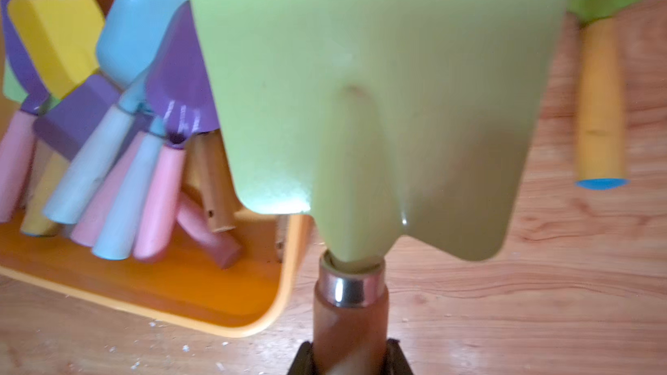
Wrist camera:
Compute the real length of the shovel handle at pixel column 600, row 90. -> approx. 4.1 inches
